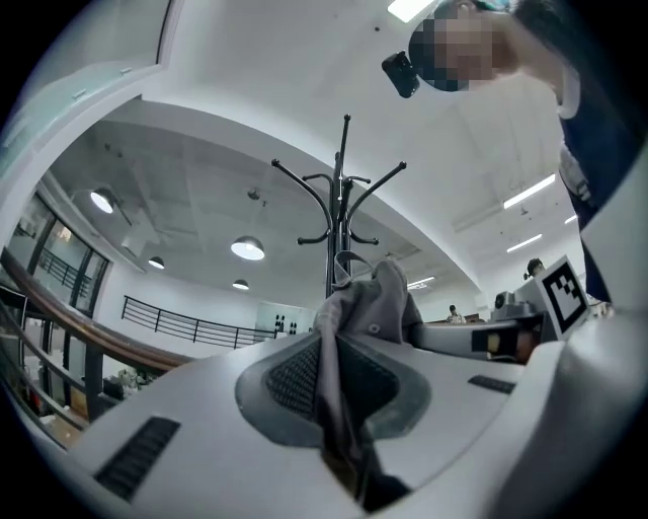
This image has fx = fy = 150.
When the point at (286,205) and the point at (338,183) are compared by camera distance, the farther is the point at (286,205).
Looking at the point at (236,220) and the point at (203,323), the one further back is the point at (203,323).
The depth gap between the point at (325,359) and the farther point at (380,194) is 1.18m.
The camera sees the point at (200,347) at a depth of 3.82m.
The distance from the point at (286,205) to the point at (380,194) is 1.88m.
